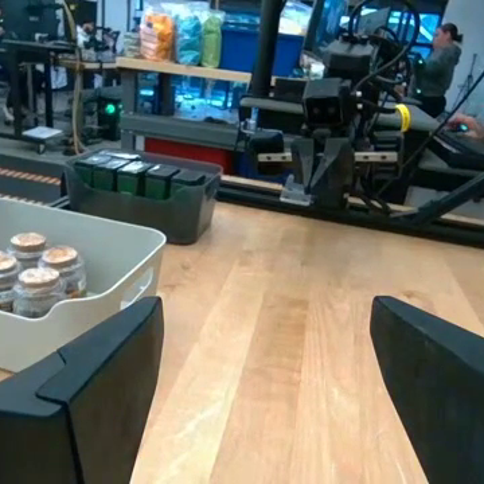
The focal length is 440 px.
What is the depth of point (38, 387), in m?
0.063
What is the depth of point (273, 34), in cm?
102.6
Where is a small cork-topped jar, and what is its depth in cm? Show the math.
Location: (39, 289)
Edge pixels: (15, 293), (63, 293)
Size in pixels = 63 − 15 = 48 px
Actual size ≈ 3.5 cm
Distance from the camera = focal length × actual size / size in pixels = 440 × 3.5 / 48 = 32.1 cm
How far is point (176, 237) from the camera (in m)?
0.566
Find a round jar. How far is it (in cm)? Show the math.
Location: (61, 257)
Edge pixels: (49, 249), (85, 289)
Size in pixels = √((85 − 49)² + (289 − 249)²) = 54 px
Actual size ≈ 4.8 cm
Distance from the camera = focal length × actual size / size in pixels = 440 × 4.8 / 54 = 39.1 cm
